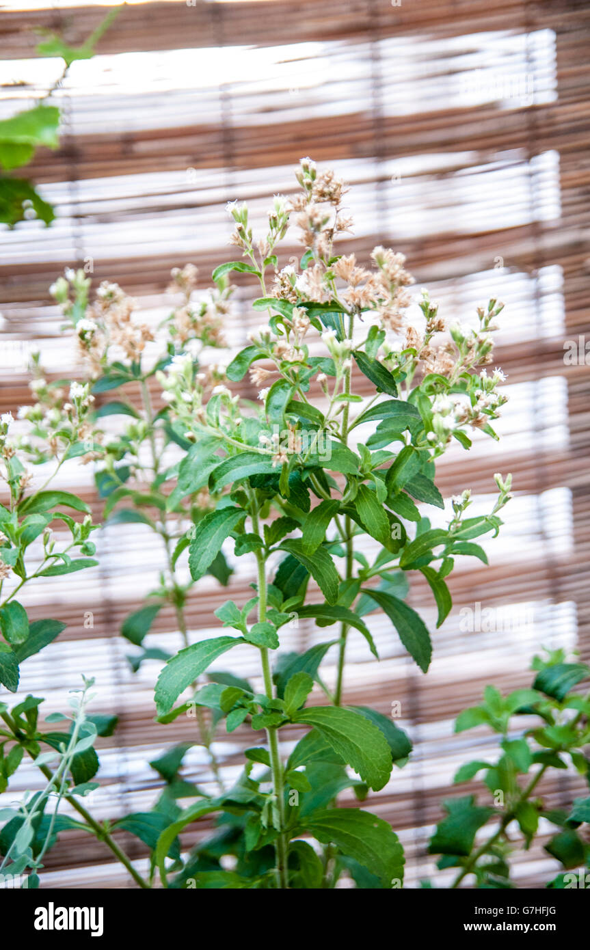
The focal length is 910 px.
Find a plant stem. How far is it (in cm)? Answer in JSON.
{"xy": [178, 607], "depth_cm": 60.8}
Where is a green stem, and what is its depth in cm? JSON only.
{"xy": [348, 533], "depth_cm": 50.7}
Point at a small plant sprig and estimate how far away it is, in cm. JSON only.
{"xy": [314, 529], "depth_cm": 45.0}
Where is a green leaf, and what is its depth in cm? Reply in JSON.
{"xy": [361, 840], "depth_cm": 47.0}
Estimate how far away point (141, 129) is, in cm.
62.1
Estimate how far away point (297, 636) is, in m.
0.658
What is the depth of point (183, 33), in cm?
60.8
